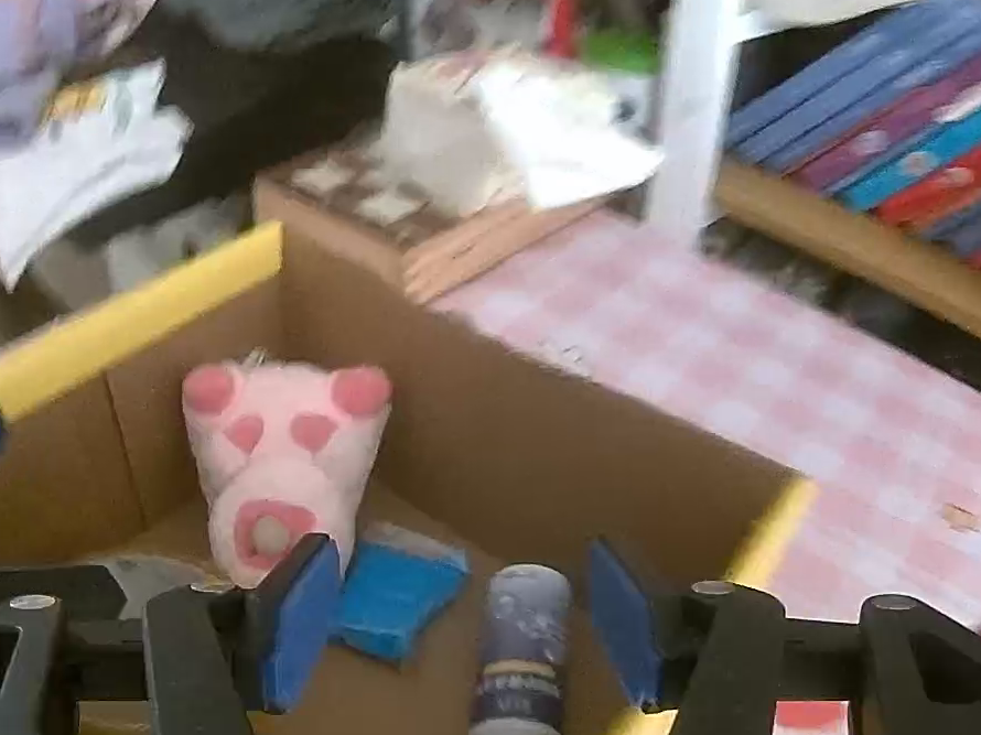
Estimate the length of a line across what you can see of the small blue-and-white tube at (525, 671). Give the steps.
Physical span ~ 3.0 cm
Opposite edges: (479, 668), (564, 675)
Apparent span = sqrt((564 - 479)**2 + (675 - 668)**2) = 85 px
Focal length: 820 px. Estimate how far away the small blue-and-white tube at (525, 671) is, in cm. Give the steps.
Depth = focal length * physical span / apparent span = 820 * 3.0 / 85 = 28.9 cm
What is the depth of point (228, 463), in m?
0.302
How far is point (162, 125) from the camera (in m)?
0.626
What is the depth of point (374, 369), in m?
0.326
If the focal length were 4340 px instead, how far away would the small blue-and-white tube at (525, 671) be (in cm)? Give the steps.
Depth = focal length * physical span / apparent span = 4340 * 3.0 / 85 = 153.2 cm
